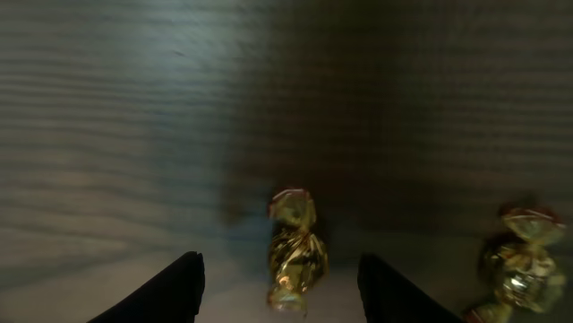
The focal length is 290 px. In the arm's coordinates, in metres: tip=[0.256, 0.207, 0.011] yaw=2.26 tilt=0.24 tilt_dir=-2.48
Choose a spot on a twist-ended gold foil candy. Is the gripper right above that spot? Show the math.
Twist-ended gold foil candy: at (294, 256)
Where the gripper would land: (288, 243)
Error right in the image ≈ 0.002 m
Error up in the image ≈ -0.004 m
Image right, in the arm's axes = (cos(yaw), sin(yaw)) = (cos(2.26), sin(2.26)) = (-0.636, 0.772)
Image up, in the arm's axes = (-sin(yaw), cos(yaw)) = (-0.772, -0.636)
Move = error right * image right + error up * image up = 0.002 * (-0.636, 0.772) + (-0.004) * (-0.772, -0.636) = (0.002, 0.004) m
Target = tip + move = (0.256, 0.207) + (0.002, 0.004) = (0.258, 0.211) m
Length of the move = sqrt(0.002^2 + 0.004^2) = 0.004 m
Lined up (within 0.02 m)? 0.004 < 0.02, so yes
